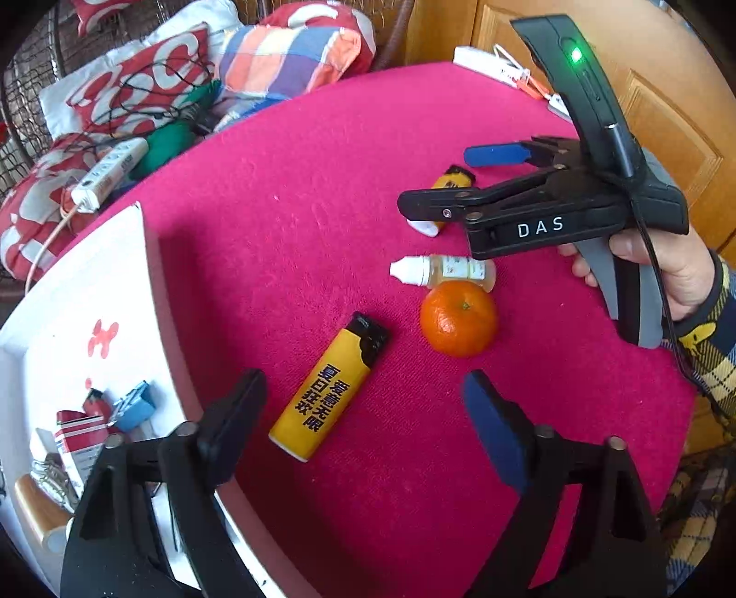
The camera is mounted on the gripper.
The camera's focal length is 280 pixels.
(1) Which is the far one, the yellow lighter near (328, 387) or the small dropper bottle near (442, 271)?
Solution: The small dropper bottle
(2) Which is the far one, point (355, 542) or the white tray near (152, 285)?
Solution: The white tray near (152, 285)
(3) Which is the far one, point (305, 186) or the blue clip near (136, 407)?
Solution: Point (305, 186)
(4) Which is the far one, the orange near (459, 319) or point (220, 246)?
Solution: Point (220, 246)
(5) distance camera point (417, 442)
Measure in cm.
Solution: About 12.7 centimetres
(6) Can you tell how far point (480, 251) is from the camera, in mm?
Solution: About 121 millimetres
